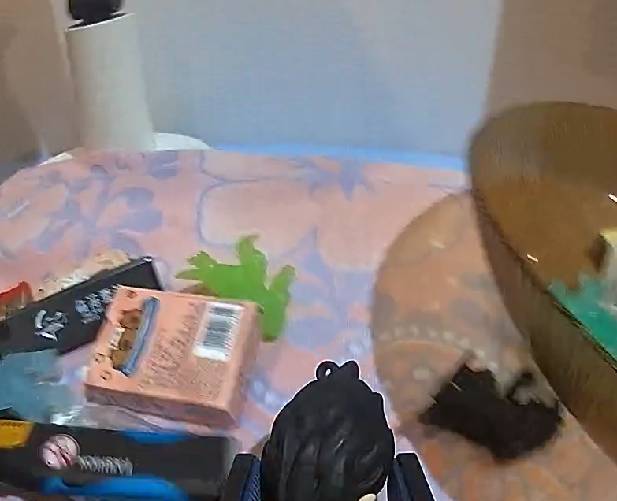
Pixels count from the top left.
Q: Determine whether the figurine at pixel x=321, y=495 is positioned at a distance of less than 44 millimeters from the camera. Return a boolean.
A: False
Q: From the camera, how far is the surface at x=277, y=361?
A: 178 millimeters.
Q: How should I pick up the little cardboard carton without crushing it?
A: Grip opposite sides gently.
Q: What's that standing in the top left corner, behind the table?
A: It looks like a white paper roll on an upright holder.
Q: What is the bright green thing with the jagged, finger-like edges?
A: It's a flat green piece shaped like a leaf, lying on the tablecloth.
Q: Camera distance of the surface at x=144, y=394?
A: 145 millimeters.
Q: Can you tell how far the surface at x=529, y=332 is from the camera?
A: 120 millimeters.
